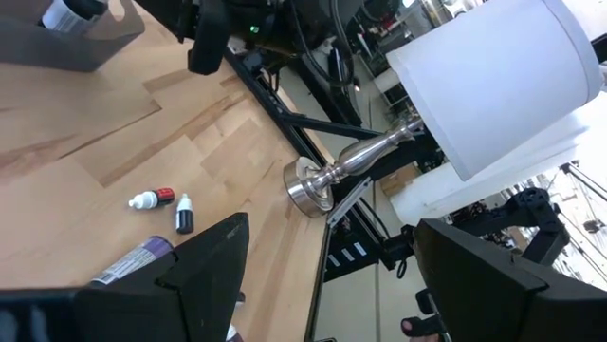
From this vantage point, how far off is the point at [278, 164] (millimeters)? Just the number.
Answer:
619
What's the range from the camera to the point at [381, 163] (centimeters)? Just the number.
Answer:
68.0
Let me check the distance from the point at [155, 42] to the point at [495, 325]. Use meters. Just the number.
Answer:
0.553
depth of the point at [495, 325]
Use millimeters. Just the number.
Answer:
70
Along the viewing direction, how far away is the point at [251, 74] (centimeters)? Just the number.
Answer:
67.8
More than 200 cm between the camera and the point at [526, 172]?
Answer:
Yes.
